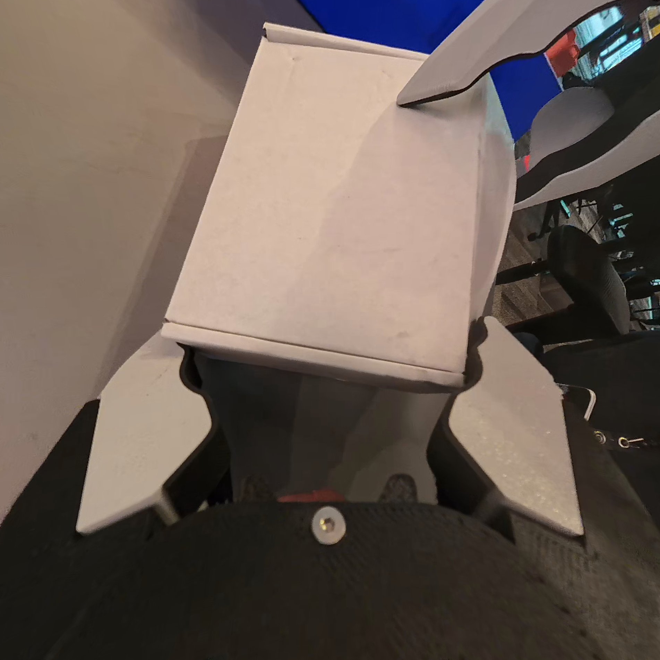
How do the table @ (69, 178) and point (574, 350) compare, which is closer to the camera? Reply in plain English.
Measured from the camera, the closer of the table @ (69, 178) and point (574, 350) is the table @ (69, 178).

How do point (195, 376) and point (370, 421) compare, which is closer to the camera? Reply in plain English.
Measured from the camera, the closer of point (195, 376) and point (370, 421) is point (195, 376).

How do point (556, 144) and point (76, 315) compare, which is closer to the camera? Reply in plain English.
Measured from the camera, the closer of point (556, 144) and point (76, 315) is point (76, 315).

How do the grey blade @ (465, 74) and point (129, 239) compare, which is closer to the camera? Reply in plain English.
Measured from the camera, the closer of the grey blade @ (465, 74) and point (129, 239) is the grey blade @ (465, 74).

how far between point (129, 239) and the table @ (69, 178)
Roughly is fine. Reply in plain English.
In the real scene, point (129, 239) and the table @ (69, 178) are separated by 0.03 metres, point to point.

Please tell me the depth of point (73, 152) as seen from the camera. Roughly is fine. Reply in plain English.
From where the picture was taken, point (73, 152) is about 0.12 metres away.

